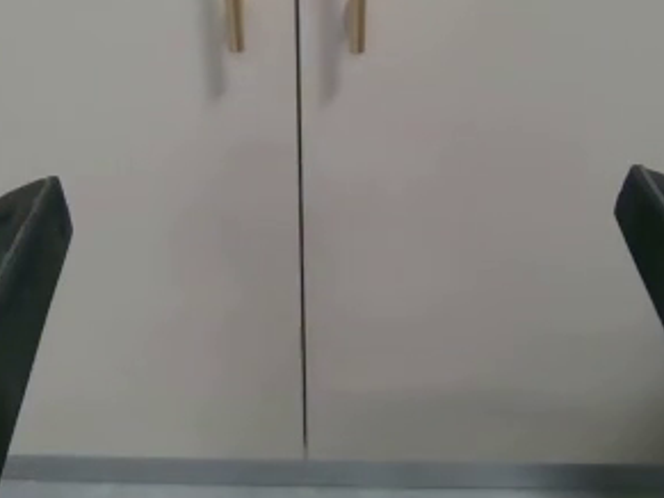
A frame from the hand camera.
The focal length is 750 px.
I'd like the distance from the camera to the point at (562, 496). about 89.1 cm
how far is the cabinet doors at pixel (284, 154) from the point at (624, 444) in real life about 48.6 cm
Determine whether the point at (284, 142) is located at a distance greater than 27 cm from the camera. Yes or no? yes
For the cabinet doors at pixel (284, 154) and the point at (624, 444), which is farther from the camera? the point at (624, 444)
